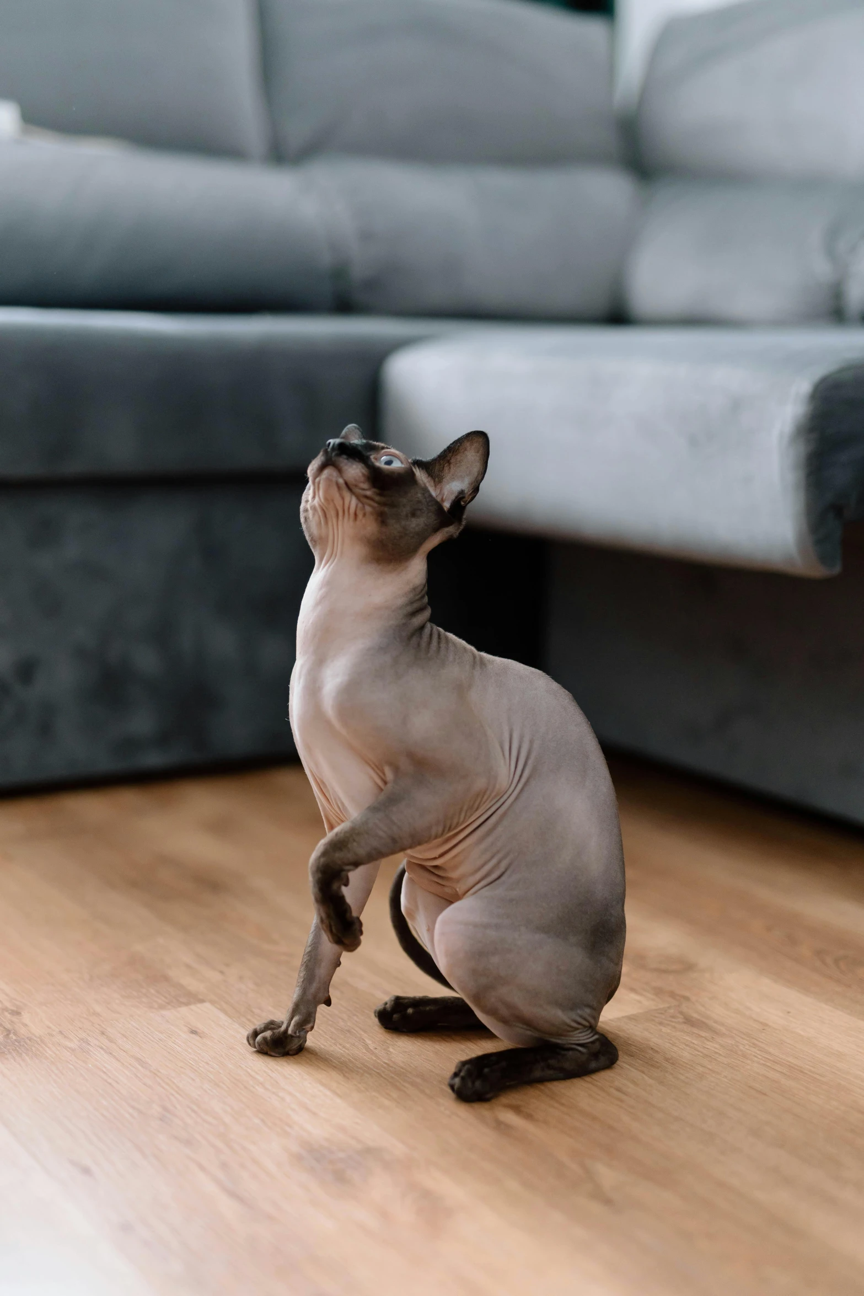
Query: How far away from the viewer does the hairless sphynx cat sit? Reply in plain English.
Result: Roughly 1.2 m.
